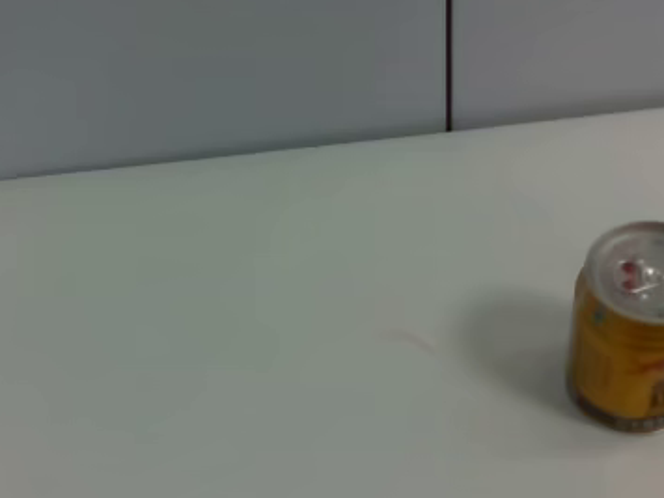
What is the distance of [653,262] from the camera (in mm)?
533

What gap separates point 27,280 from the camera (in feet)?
2.196

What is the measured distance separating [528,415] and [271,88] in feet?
0.855

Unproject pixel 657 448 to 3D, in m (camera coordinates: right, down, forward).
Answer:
(0.161, 0.099, 0.578)

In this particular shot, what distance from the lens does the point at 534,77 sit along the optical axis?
72.7 cm

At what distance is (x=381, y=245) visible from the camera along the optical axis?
26.66 inches

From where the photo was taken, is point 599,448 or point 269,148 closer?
point 599,448

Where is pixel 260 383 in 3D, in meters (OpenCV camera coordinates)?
(-0.039, 0.073, 0.612)

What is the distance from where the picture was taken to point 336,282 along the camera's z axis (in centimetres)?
65.9

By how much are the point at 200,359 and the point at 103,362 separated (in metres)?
0.055

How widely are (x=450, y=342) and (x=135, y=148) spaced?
9.85 inches

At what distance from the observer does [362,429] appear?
59.0 centimetres

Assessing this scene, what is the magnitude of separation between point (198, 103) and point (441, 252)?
0.593 ft

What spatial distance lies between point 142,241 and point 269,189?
0.087m

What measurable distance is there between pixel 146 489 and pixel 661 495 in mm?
252

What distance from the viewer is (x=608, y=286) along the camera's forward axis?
0.526 metres

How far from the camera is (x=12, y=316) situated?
651mm

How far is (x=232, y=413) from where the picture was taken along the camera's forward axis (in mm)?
600

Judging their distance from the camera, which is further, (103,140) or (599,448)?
(103,140)

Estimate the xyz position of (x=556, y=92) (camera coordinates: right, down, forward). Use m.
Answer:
(0.142, -0.100, 0.738)
